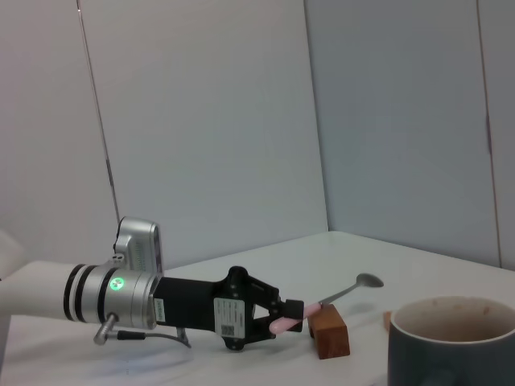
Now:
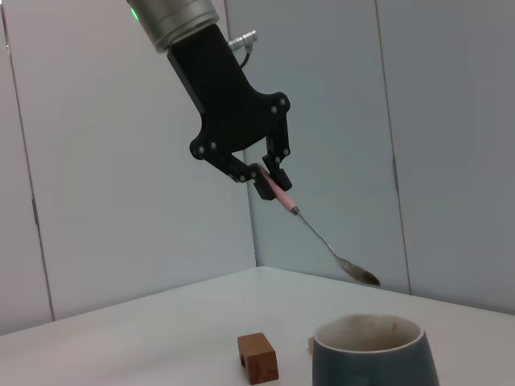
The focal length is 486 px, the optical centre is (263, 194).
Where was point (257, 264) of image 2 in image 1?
[330, 228]
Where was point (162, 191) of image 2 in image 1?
[232, 153]
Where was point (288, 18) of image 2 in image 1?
out of view
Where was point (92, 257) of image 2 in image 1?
[165, 218]
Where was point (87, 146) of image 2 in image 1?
[158, 107]
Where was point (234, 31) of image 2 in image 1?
out of view
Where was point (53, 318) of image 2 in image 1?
hidden
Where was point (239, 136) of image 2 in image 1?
moved
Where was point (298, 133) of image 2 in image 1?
[376, 89]
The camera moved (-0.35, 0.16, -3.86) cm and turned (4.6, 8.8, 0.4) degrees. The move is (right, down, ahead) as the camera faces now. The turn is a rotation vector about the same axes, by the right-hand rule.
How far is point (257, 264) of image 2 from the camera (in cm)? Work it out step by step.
Same point in image 1: (330, 228)
Lens distortion: small
Without the rotation = (330, 228) rotated by (-4.6, -8.8, -0.4) degrees = (256, 267)
Parallax in y = 267 − 264 = 3 px, too small to triangulate
Depth ≈ 103.7 cm
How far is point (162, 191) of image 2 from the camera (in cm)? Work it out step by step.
Same point in image 1: (232, 153)
Lens distortion: small
Without the rotation = (232, 153) rotated by (-4.6, -8.8, -0.4) degrees = (156, 192)
Parallax in x = 156 − 162 = -6 px, too small to triangulate
Depth ≈ 91.9 cm
